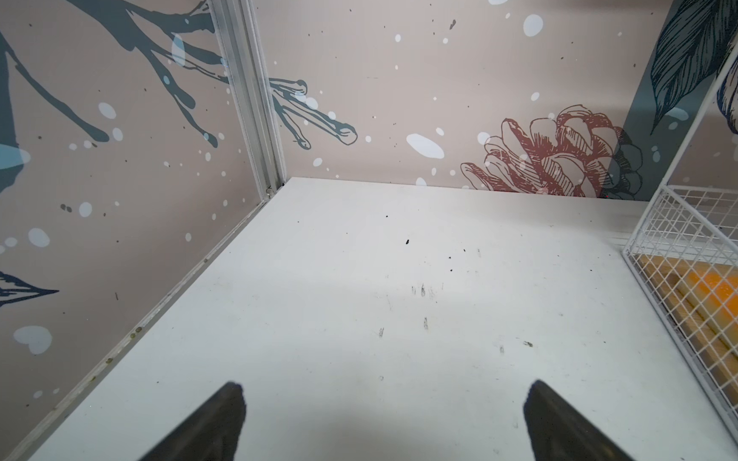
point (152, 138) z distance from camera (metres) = 0.327
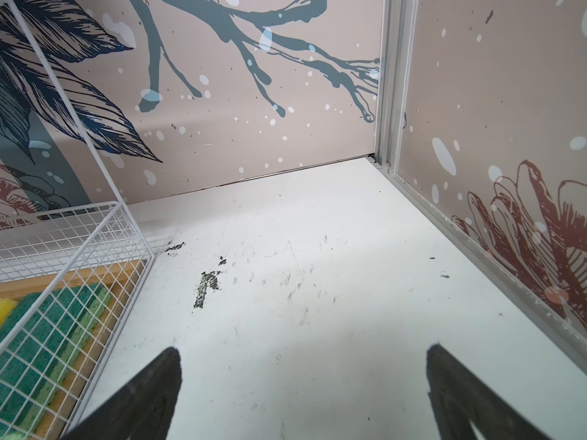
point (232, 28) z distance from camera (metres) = 0.376
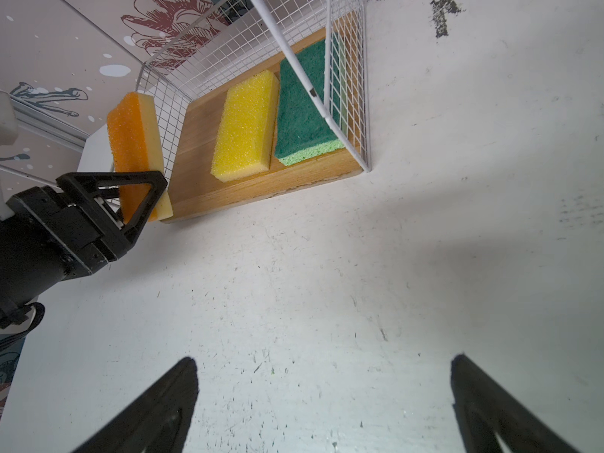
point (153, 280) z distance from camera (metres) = 0.366
